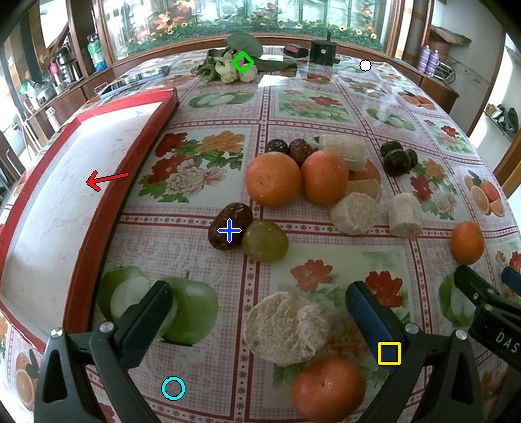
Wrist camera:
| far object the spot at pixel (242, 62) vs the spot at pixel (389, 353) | the spot at pixel (242, 62) |
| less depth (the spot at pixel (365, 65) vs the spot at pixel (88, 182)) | the spot at pixel (88, 182) |
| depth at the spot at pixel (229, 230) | 113 mm |
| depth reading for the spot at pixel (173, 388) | 74 mm |
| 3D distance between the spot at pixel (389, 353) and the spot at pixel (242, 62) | 371 mm |
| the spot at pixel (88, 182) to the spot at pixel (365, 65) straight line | 628 mm |
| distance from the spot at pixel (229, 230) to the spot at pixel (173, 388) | 97 mm |
